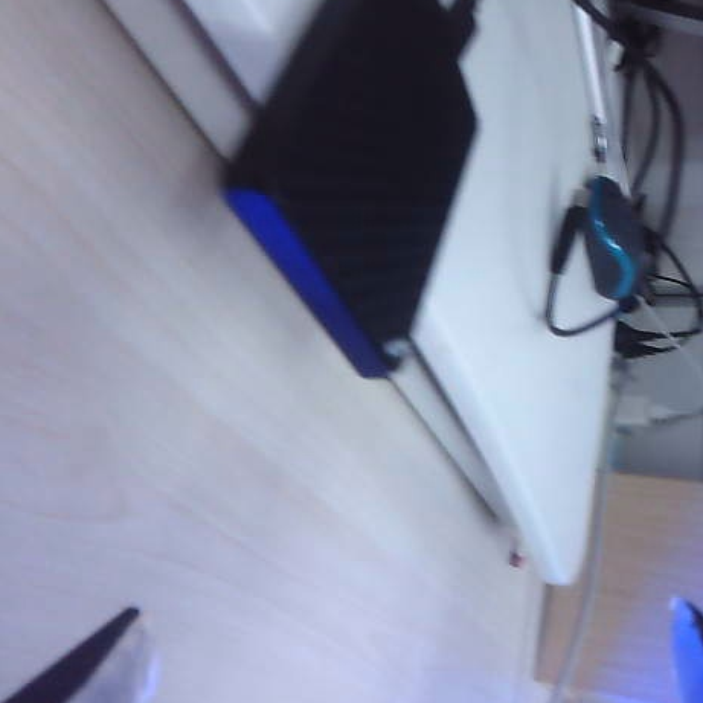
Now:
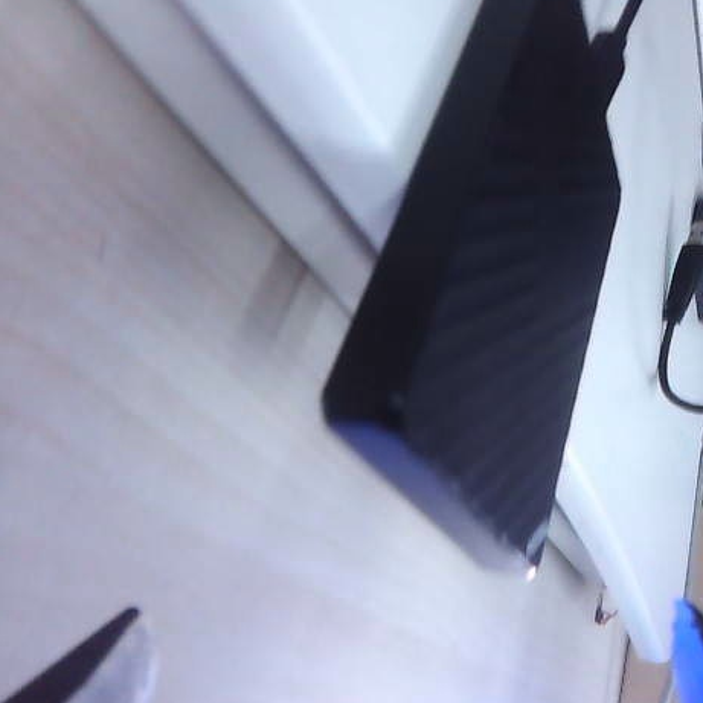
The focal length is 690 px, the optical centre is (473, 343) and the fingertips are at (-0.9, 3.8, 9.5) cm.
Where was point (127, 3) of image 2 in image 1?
out of view
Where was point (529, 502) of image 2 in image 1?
[389, 317]
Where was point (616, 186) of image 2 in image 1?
[471, 115]
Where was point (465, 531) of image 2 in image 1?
[333, 315]
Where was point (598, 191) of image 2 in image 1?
[454, 113]
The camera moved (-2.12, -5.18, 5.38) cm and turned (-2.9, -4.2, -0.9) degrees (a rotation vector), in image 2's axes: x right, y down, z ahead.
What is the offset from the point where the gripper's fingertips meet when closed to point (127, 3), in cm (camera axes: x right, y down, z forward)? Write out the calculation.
In image 1: out of view, so can't triangulate
Depth by eye ≈ 11.8 cm
Right of the camera = (x - centre x) × depth / focal length = (127 - 473) × 11.8 / 690 = -5.9 cm
Down from the camera = (y - centre y) × depth / focal length = (3 - 343) × 11.8 / 690 = -5.8 cm
From the fingertips = (right, down, depth) - fingertips = (-5.9, -5.8, 11.8) - (-0.9, 3.8, 9.5) = (-5.0, -9.6, 2.3) cm
Between the fingers? no
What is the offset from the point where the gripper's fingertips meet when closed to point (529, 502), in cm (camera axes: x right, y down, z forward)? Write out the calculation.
In image 1: (389, 317)
Lens distortion: small
Corrected for the turn = (389, 317) rotated by (2.9, 4.2, 0.9) degrees = (440, 281)
Shift in y = 281 - 502 = -221 px
Pixels from centre = 281 - 343 = -62 px
Depth = (focal length × move down - pixels from centre × move ahead) / shift = (690 × (-5.18) - (-62) × 5.38) / (-221) = (-3574.2 - (-333.56)) / (-221) = -3240.64 / (-221) = 14.7 cm
Right of the camera = (x - centre x) × depth / focal length = (529 - 473) × 14.7 / 690 = 1.2 cm
Down from the camera = (y - centre y) × depth / focal length = (502 - 343) × 14.7 / 690 = 3.4 cm
From the fingertips = (right, down, depth) - fingertips = (1.2, 3.4, 14.7) - (-0.9, 3.8, 9.5) = (2.1, -0.4, 5.2) cm
Between the fingers? no
